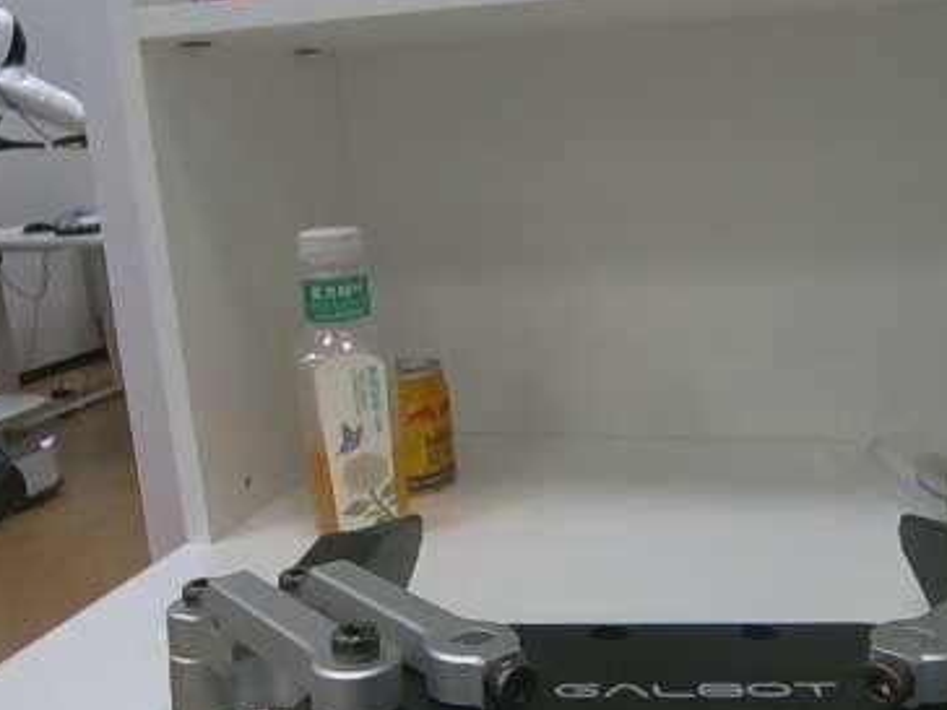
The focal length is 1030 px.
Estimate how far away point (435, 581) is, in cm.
60.1
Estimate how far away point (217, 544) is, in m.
0.67
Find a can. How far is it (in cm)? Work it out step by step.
Position in the image: (425, 396)
Edges: (425, 359), (428, 489)
Size in the image = sqrt((428 - 425)^2 + (489 - 359)^2) = 130 px
True size: about 9.4 cm
Distance = focal length * true size / size in the image = 1030 * 9.4 / 130 = 74.5 cm
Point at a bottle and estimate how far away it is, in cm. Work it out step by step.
Position in the image: (355, 482)
Edges: (300, 383), (387, 372)
Size in the image = sqrt((387 - 300)^2 + (383 - 372)^2) = 88 px
True size: about 5.5 cm
Distance = focal length * true size / size in the image = 1030 * 5.5 / 88 = 64.4 cm
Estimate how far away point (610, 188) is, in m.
0.81
